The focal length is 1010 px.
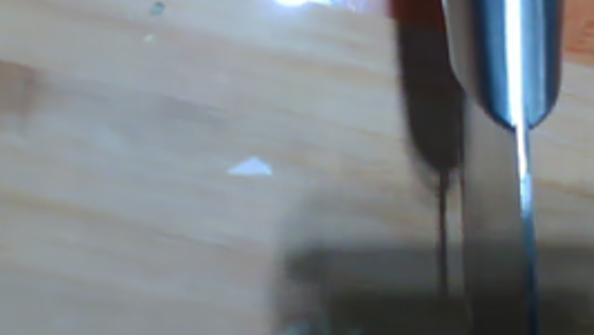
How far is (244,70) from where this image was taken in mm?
289

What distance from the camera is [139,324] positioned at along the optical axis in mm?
293

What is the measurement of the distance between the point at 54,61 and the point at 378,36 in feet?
0.30

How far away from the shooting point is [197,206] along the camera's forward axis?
0.29 m

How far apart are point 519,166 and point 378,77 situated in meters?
0.12

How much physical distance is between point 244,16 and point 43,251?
0.09 metres

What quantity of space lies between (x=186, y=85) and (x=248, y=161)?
1.11 inches

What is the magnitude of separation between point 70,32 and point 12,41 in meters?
0.02

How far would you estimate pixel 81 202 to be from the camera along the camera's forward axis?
0.29 m

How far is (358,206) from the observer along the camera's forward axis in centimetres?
29.2

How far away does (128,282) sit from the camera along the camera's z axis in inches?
11.49

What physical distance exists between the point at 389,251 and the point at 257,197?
41 millimetres

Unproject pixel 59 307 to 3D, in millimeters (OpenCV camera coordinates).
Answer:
(-68, 40, 292)

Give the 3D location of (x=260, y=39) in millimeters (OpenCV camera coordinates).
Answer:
(-11, -37, 289)

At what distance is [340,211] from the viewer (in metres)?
0.29

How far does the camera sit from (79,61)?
0.29m

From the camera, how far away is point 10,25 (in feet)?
0.94

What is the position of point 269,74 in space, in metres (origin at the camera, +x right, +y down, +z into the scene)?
(-0.008, -0.027, 0.289)
